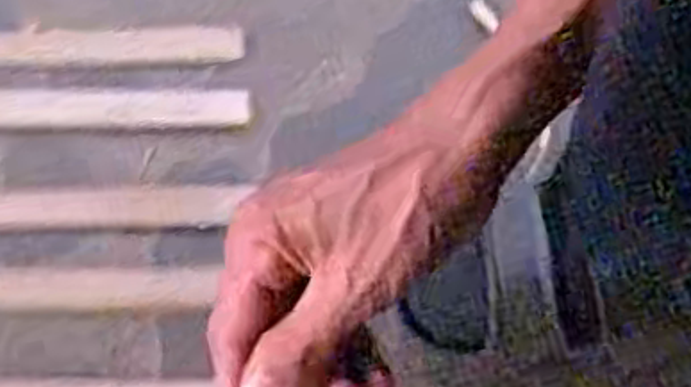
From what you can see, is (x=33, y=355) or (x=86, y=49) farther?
(x=86, y=49)

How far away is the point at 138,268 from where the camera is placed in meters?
0.549

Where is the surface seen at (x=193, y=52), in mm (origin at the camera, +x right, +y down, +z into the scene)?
(-85, -79, 608)

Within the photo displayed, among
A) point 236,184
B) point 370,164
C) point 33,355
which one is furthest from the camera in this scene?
point 236,184

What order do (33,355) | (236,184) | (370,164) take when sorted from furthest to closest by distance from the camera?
(236,184) → (33,355) → (370,164)

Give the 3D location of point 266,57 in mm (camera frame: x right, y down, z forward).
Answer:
(-45, -76, 615)

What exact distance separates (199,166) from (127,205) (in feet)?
0.146

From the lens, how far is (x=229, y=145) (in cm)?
58.8

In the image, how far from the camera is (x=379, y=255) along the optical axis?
38.9 centimetres

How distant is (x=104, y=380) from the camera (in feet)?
1.721

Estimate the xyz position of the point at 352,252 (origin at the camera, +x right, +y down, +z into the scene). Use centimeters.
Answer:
(0.2, 2.1, 39.0)

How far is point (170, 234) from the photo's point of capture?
1.834 feet

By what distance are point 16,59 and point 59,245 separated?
0.373 ft

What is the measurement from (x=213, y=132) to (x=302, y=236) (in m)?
0.214

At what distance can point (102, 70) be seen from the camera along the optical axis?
593 millimetres

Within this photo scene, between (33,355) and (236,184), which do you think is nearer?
(33,355)

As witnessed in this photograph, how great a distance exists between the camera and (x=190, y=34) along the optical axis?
0.613 m

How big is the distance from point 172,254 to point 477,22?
0.221m

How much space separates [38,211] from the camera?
1.823 ft

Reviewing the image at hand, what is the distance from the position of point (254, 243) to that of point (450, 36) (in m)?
0.276

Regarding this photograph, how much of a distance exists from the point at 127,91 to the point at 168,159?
4.6 cm

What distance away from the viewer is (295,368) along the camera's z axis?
0.394 metres
